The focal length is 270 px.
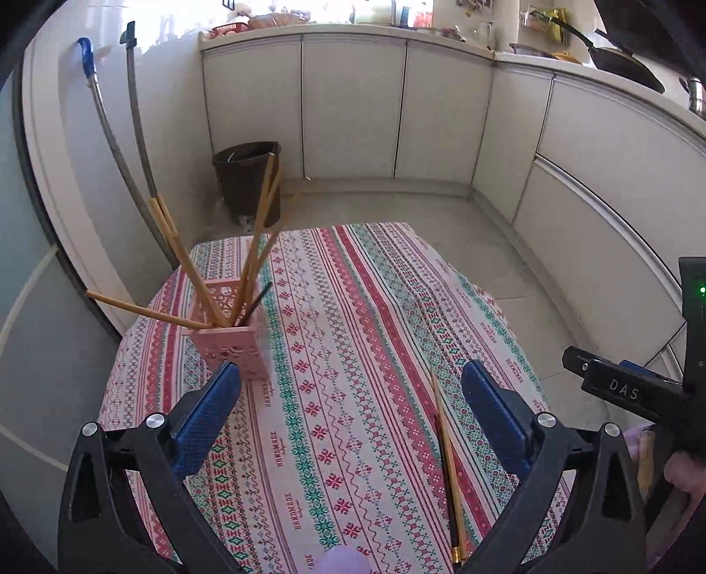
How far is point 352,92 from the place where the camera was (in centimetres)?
87.0

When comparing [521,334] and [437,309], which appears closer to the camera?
[437,309]

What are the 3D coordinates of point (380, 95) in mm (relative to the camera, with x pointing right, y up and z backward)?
(110, 773, -887)

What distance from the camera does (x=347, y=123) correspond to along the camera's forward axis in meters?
0.971

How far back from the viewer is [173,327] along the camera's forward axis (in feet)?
1.137

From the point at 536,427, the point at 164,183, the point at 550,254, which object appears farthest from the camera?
the point at 550,254

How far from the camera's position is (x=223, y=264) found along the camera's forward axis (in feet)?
1.455

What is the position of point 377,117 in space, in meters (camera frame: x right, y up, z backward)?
(0.102, 0.702, -0.957)

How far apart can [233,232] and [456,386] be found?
0.872 meters

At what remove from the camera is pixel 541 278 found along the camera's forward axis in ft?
2.691

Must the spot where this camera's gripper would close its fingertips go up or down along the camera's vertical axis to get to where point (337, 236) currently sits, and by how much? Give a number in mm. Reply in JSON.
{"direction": "up", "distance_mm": 131}

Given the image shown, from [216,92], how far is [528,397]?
1.314 metres

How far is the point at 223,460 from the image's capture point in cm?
22.5

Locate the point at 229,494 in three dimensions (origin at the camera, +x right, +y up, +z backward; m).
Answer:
(-0.128, -0.212, -0.199)

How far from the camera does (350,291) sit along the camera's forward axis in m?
0.403

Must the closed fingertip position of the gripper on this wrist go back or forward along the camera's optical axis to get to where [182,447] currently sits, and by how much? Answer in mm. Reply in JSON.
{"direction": "back", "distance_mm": 72}

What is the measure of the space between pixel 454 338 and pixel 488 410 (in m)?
0.292

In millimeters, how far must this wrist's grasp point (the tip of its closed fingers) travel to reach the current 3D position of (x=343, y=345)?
216

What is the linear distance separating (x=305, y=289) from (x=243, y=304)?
128 millimetres

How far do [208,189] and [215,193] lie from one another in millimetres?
52

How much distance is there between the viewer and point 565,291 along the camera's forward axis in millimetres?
680

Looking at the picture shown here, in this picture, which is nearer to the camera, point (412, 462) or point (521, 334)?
point (412, 462)

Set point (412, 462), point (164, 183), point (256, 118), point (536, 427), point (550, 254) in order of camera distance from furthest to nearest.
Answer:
point (256, 118) > point (550, 254) > point (164, 183) > point (412, 462) > point (536, 427)

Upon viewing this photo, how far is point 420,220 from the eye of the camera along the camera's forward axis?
1.094 metres

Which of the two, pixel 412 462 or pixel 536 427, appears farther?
pixel 412 462

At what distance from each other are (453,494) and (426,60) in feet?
4.173

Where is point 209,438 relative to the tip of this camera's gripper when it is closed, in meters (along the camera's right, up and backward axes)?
(-0.050, -0.018, 0.056)
